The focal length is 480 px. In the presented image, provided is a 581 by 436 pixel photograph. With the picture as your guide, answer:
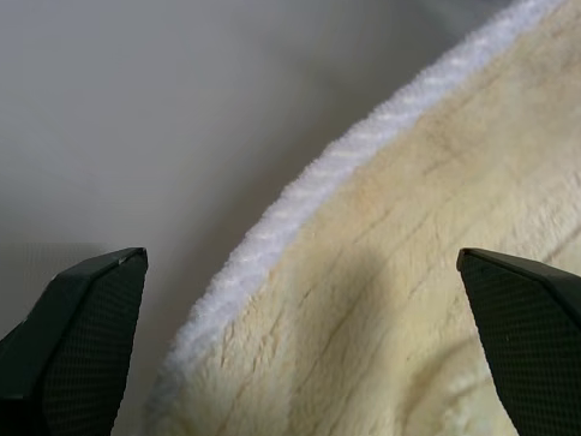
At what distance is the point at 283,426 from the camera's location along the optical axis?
9.5 centimetres

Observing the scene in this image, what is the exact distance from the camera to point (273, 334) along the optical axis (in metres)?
0.10

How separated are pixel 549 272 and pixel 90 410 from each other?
0.08 metres

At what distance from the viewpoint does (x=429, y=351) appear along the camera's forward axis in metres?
0.12

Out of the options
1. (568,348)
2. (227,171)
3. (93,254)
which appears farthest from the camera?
(227,171)

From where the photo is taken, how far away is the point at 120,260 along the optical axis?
8.6 cm

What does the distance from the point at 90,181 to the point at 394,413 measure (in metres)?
0.10

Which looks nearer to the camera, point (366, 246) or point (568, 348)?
point (568, 348)

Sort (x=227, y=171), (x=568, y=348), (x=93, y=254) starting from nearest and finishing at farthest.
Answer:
(x=568, y=348), (x=93, y=254), (x=227, y=171)

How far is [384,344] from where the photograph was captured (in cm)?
11.3

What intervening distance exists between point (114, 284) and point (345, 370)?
5.5 cm

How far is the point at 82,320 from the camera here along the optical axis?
0.07 meters

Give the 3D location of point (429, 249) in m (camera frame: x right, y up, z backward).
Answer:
(0.036, -0.008, -0.126)

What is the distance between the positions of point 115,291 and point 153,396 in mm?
20

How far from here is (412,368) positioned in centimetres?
11.4

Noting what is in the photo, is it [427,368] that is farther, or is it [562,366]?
[427,368]

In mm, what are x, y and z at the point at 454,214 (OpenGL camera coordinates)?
(43, 1, -129)

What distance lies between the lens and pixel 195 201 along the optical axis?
129mm

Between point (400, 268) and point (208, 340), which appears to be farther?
point (400, 268)

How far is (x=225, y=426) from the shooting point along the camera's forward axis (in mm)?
87

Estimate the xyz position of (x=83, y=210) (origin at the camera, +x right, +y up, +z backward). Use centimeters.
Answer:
(-5.3, 0.2, -11.6)

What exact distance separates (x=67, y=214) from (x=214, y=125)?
6.1 cm

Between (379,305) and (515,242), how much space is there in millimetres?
45
